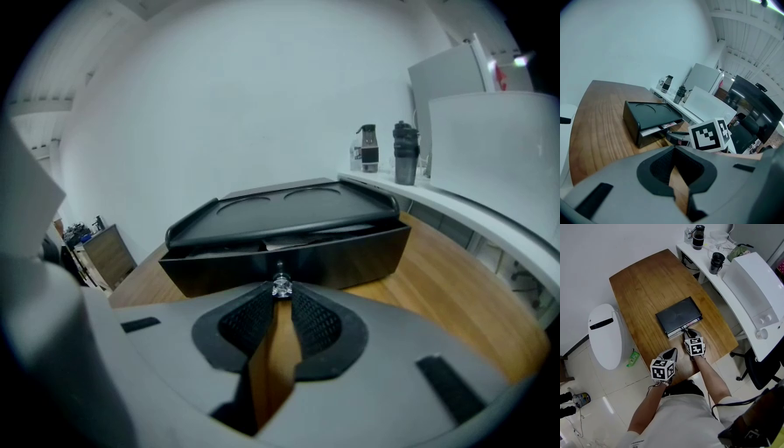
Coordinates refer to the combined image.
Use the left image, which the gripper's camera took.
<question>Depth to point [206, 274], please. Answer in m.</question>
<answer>Point [206, 274] sits about 0.114m away.</answer>
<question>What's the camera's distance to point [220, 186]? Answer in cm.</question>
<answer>Roughly 77.0cm.</answer>
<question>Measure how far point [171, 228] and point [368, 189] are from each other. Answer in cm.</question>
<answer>Around 23.0cm.</answer>
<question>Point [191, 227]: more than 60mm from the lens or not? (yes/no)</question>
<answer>Yes.</answer>
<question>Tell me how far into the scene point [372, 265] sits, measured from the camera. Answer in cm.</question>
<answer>Around 11.3cm.</answer>
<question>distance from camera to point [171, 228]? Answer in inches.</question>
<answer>Depth: 4.8in.</answer>
